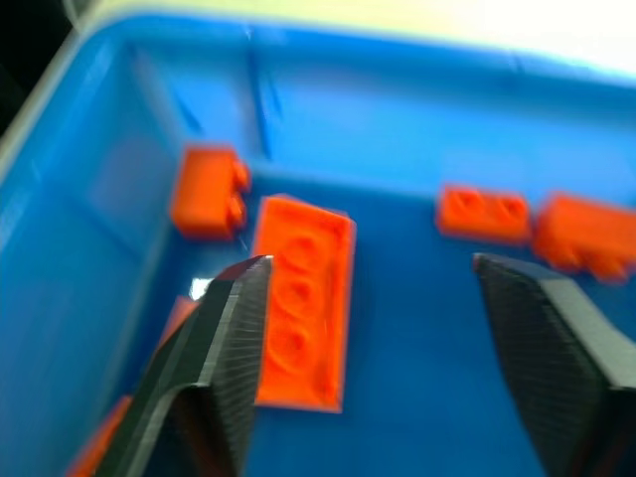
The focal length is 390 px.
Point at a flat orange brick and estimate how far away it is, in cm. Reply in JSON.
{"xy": [298, 307], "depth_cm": 13.1}
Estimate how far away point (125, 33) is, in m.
0.120
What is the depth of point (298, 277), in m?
0.136
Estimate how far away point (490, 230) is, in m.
0.154
